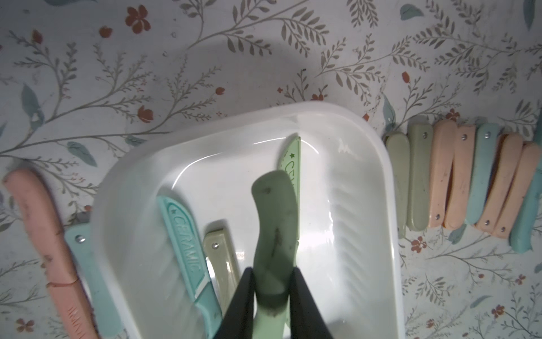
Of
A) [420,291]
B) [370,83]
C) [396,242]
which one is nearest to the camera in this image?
[396,242]

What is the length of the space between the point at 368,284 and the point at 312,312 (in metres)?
0.119

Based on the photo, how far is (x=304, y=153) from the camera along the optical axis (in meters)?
0.163

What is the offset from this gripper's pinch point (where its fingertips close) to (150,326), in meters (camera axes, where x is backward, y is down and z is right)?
(-0.012, 0.034, -0.069)

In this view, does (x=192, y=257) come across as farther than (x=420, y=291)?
No

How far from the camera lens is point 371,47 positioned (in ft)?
0.523

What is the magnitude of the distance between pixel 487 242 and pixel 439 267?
0.064m

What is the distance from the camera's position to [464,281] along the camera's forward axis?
222 millimetres

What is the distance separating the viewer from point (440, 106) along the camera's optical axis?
0.586 feet

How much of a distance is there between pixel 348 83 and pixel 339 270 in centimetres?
16.4

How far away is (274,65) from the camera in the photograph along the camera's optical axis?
151 mm

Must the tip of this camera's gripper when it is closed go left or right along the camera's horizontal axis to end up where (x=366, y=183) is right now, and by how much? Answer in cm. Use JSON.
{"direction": "right", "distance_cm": 6.5}

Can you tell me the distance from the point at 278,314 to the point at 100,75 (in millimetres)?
184

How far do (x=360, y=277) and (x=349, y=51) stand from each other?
0.592 ft

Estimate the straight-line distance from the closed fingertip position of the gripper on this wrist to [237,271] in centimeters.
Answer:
8.8

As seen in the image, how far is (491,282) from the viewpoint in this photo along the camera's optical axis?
22.8 cm

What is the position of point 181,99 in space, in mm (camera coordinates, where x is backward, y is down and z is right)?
(-145, -50, -69)

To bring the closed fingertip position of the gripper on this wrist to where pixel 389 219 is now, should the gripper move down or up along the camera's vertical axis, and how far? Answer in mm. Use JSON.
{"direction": "up", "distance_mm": 22}

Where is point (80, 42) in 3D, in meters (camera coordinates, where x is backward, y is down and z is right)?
(-0.130, -0.082, -0.131)

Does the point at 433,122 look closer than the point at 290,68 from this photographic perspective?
No

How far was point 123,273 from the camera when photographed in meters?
0.099

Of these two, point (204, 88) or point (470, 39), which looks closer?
point (204, 88)

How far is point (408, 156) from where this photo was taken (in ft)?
0.560

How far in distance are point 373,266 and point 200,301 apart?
0.143 m

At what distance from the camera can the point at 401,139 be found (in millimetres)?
169

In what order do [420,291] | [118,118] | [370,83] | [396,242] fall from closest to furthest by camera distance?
[396,242], [118,118], [370,83], [420,291]

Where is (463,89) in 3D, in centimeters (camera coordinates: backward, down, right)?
(-17.9, -7.1, 18.2)
